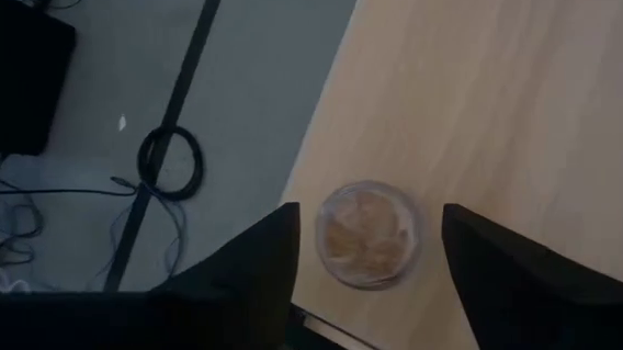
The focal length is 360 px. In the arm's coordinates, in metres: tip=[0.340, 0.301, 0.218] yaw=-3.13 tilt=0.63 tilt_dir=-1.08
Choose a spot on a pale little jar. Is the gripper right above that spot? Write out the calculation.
Pale little jar: at (365, 235)
Going straight down, the gripper lands at: (405, 223)
Error right in the image ≈ -0.020 m
Error up in the image ≈ -0.005 m
Image right, in the arm's axes = (cos(yaw), sin(yaw)) = (cos(-3.13), sin(-3.13)) = (-1.000, -0.012)
Image up, in the arm's axes = (-sin(yaw), cos(yaw)) = (0.012, -1.000)
Move = error right · image right + error up · image up = -0.020 · (-1.000, -0.012) + (-0.005) · (0.012, -1.000) = (0.020, 0.005) m
New position = tip + move = (0.340, 0.301) + (0.020, 0.005) = (0.360, 0.306) m
Length of the move = √(0.020² + 0.005²) = 0.021 m
Lined up (within 0.02 m)? 0.021 ≥ 0.02, so no
